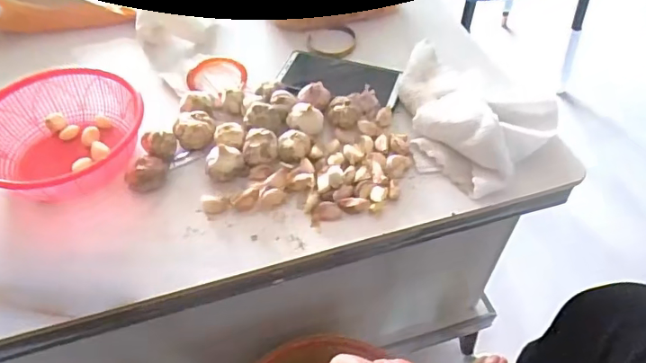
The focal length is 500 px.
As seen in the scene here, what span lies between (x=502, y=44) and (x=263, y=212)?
48.17 inches

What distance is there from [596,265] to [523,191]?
0.780 metres

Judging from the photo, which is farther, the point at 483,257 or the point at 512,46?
the point at 512,46

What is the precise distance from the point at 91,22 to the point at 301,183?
0.417m

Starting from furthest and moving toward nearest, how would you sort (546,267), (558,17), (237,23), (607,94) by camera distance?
(607,94), (558,17), (546,267), (237,23)

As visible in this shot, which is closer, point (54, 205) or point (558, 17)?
point (54, 205)

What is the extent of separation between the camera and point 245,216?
50.4cm

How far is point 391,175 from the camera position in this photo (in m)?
0.519

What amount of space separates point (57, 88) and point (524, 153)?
51.7cm

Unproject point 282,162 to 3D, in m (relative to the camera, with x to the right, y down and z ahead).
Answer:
(-0.043, -0.020, 0.525)

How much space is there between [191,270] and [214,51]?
1.057 feet

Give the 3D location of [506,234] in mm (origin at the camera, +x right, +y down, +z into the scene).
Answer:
(235, 69, 642)

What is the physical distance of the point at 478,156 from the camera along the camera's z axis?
0.507 m

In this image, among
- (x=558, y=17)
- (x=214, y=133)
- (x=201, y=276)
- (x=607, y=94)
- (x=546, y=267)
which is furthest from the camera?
(x=607, y=94)

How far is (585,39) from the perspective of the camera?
211.3 centimetres

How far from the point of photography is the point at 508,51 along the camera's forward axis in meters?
1.483

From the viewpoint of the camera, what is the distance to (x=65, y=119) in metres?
0.571

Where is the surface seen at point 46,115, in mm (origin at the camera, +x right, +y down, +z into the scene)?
(-319, -76, 575)

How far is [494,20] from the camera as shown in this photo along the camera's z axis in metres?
1.457

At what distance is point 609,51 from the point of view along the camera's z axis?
2.047 m

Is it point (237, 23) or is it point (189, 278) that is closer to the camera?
point (189, 278)

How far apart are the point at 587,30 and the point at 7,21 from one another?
7.028 ft

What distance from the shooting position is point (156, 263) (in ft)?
1.556
